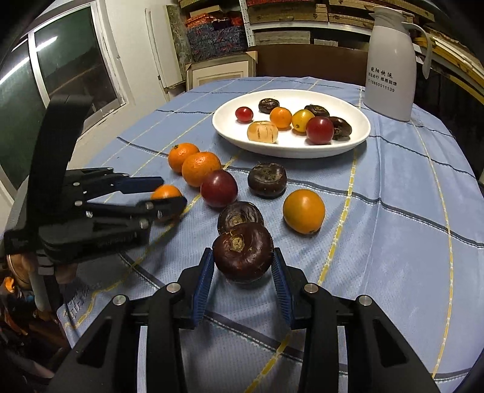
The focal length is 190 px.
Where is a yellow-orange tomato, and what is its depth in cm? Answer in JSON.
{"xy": [303, 208], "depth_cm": 14.2}
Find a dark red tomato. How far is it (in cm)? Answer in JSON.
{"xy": [320, 128], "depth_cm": 20.6}
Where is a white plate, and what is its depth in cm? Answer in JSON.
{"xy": [222, 121], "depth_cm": 28.4}
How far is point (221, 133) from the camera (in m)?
0.23
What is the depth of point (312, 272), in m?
0.13
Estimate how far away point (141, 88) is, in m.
1.05
